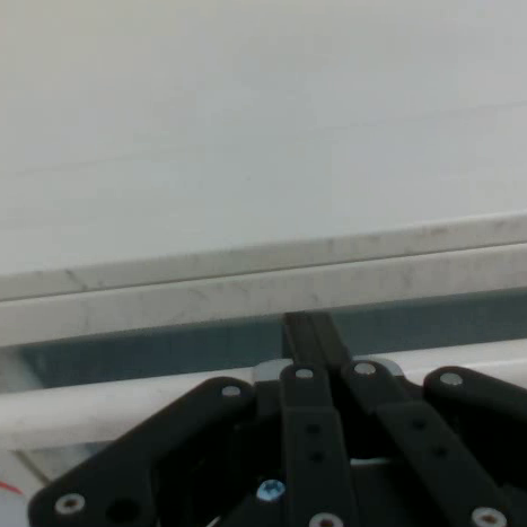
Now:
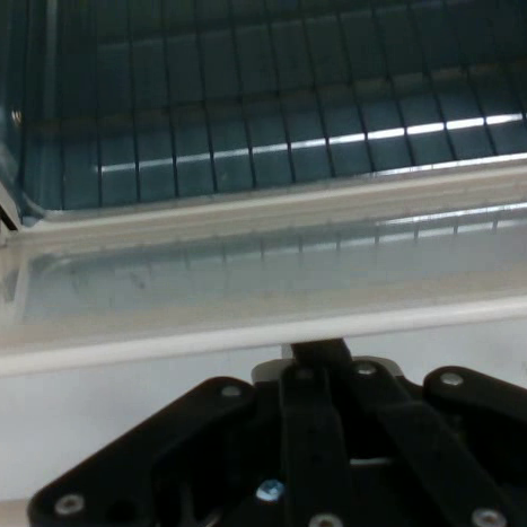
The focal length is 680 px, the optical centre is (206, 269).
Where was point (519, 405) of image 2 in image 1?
on the gripper
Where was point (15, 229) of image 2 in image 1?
hidden
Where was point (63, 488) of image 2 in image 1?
on the gripper
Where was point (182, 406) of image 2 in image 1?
on the gripper
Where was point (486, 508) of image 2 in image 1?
on the gripper
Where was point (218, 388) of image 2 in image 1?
on the gripper
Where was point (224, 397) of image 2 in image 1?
on the gripper
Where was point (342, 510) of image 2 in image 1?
on the gripper
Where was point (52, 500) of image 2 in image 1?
on the gripper
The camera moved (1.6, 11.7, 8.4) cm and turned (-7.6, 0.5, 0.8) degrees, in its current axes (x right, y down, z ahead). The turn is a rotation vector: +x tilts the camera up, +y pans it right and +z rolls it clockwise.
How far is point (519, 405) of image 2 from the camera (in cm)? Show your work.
Match in image 1: it moves with the camera, so can't triangulate
Depth by eye: about 13.5 cm
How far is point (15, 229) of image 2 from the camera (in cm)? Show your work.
Match in image 1: hidden, so can't triangulate
Depth by eye: about 40.8 cm
